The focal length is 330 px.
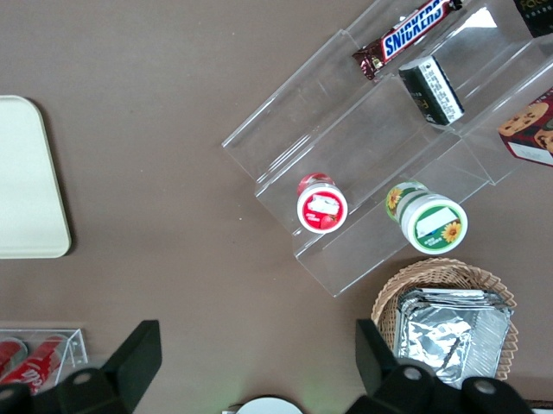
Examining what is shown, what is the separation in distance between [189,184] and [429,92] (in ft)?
1.195

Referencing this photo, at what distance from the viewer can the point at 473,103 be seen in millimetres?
413

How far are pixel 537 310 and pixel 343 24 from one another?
23.16 inches

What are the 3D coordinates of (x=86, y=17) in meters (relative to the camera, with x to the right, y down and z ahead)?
(-0.273, -0.269, 0.465)

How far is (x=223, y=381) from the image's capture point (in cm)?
65.2

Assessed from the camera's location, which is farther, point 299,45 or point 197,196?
point 197,196

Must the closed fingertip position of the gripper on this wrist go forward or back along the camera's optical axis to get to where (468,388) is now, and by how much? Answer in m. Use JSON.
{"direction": "back", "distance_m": 0.065}

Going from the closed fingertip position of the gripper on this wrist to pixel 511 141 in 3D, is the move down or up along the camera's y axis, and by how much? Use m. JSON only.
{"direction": "up", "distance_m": 0.122}

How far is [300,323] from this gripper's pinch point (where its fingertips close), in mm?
481

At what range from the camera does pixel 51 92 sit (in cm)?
49.6

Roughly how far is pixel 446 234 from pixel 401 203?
53mm

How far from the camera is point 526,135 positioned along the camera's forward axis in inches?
12.26

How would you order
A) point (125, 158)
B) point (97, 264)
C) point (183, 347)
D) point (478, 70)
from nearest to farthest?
point (478, 70), point (125, 158), point (97, 264), point (183, 347)

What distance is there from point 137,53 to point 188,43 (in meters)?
0.077

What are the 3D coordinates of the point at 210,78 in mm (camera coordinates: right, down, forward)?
(-103, -189, 485)

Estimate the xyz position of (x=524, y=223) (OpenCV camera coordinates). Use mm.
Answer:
(399, 27, 540)

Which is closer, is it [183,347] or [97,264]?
[97,264]

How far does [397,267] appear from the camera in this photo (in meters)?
0.568

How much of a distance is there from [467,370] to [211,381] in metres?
0.464

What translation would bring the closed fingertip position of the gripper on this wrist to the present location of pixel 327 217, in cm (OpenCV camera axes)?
(6.1, -4.2, 21.3)

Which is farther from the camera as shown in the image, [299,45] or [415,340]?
[415,340]

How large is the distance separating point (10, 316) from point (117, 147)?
401 mm

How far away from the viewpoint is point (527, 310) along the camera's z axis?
1.926 feet

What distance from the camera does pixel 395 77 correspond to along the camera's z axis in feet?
1.556

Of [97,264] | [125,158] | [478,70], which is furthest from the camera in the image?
[97,264]

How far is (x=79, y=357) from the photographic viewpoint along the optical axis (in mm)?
633

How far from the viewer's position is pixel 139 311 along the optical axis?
0.608 m
